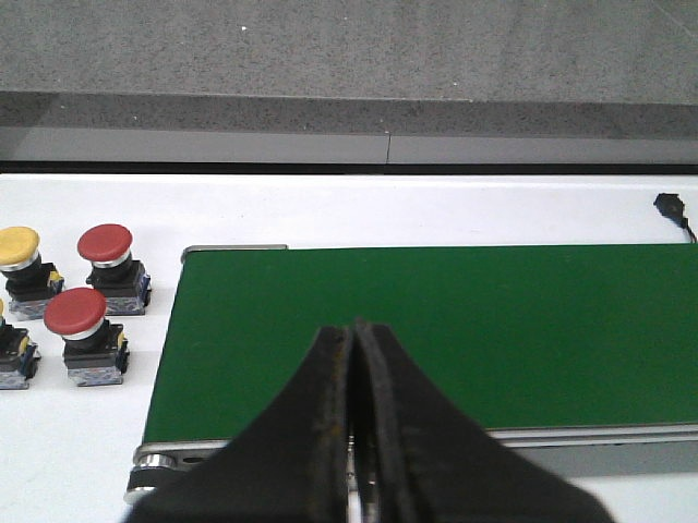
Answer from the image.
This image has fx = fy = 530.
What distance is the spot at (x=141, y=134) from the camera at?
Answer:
55.2 cm
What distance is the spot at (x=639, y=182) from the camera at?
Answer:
60.1 cm
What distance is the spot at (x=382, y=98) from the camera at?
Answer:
52.6 cm
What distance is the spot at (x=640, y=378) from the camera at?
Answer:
34.0 cm
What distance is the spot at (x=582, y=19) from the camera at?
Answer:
69.4 cm
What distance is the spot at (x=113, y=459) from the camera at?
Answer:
35.9 cm
